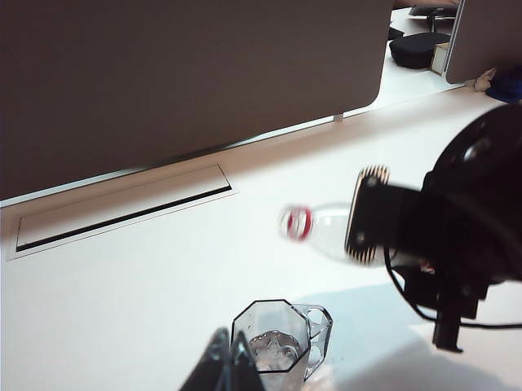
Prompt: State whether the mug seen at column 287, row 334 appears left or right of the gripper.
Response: Right

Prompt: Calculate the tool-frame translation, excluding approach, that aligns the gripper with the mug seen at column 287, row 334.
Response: Right by 2.9 centimeters / down by 26.1 centimeters

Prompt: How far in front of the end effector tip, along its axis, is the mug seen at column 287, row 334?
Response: About 22.8 centimeters

